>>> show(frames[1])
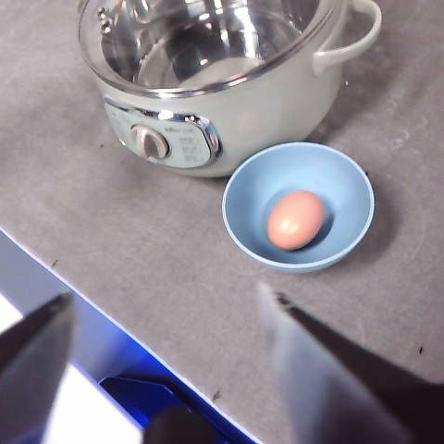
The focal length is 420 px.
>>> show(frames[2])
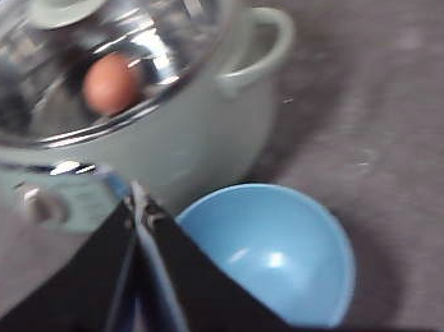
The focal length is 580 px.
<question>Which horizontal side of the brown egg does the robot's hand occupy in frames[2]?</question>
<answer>right</answer>
